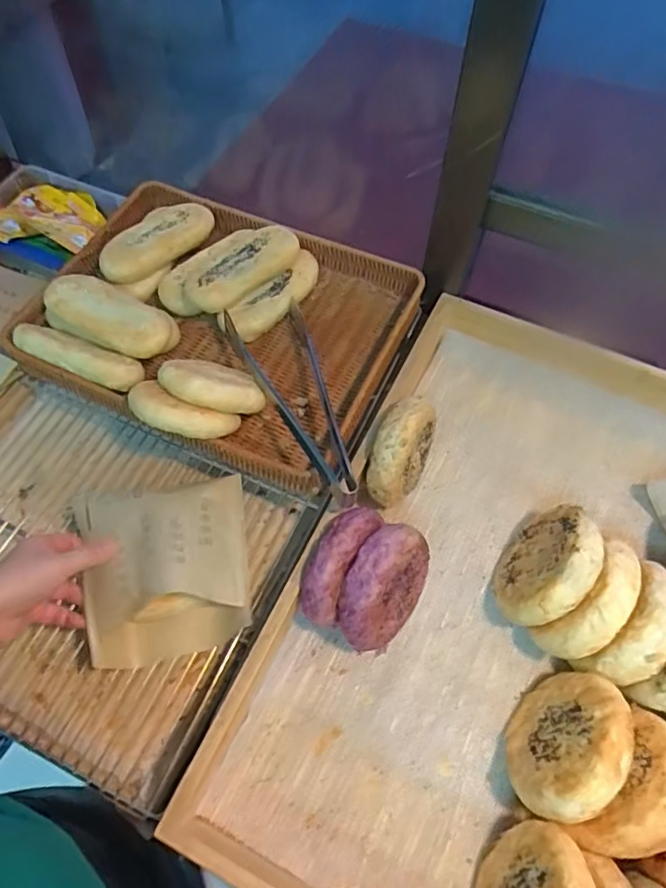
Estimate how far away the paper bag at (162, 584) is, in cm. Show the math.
Endpoints: (151, 491), (151, 666)
True size: about 16.2 cm
Apparent size = 666 - 491 = 175 px
Focal length: about 570 px
Depth = focal length * true size / apparent size = 570 * 16.2 / 175 = 52.8 cm
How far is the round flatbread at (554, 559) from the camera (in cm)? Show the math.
Endpoints: (499, 609), (597, 525)
True size: about 12.3 cm
Apparent size = sqrt((597 - 499)^2 + (609 - 525)^2) = 129 px
Depth = focal length * true size / apparent size = 570 * 12.3 / 129 = 54.3 cm
